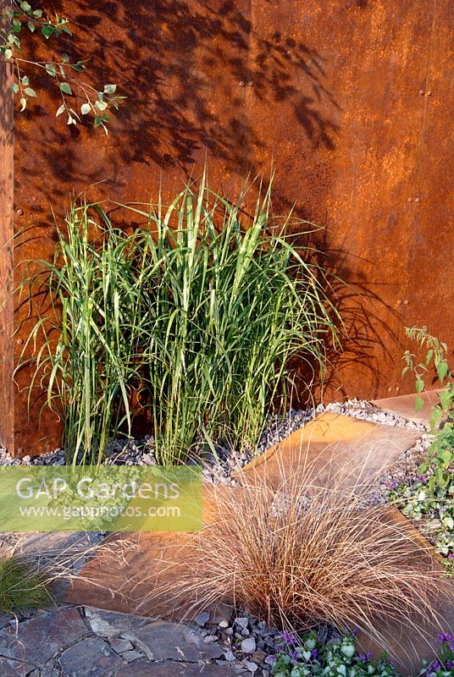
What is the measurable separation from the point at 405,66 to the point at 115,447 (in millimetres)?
2427

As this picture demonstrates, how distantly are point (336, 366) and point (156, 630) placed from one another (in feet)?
7.21

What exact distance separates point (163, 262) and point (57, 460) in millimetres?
954

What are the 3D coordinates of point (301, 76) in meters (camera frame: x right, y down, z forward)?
(0.36, -1.27, 3.58)

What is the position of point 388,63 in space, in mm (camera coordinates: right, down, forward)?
(821, -1399, 3775)

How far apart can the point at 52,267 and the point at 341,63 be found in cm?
182

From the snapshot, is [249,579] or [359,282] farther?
[359,282]

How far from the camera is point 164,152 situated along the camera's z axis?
3305 mm

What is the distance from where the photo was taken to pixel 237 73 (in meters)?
3.41

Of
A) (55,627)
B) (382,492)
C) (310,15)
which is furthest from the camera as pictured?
(310,15)

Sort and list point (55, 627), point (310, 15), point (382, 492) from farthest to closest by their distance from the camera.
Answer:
point (310, 15) → point (382, 492) → point (55, 627)

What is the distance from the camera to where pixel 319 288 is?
3.72 m

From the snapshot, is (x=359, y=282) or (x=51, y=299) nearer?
(x=51, y=299)

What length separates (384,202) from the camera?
3953 mm

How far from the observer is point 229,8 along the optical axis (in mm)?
3328

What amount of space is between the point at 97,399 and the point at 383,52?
2260 mm

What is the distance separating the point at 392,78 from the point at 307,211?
83 centimetres

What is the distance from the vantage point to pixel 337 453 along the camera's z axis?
327 cm

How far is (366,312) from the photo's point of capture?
13.3 feet

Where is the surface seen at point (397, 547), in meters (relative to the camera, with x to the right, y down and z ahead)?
(0.55, 0.68, 2.41)

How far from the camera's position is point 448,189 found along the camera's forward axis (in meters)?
4.17

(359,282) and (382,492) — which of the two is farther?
(359,282)

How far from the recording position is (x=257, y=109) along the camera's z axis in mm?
3516
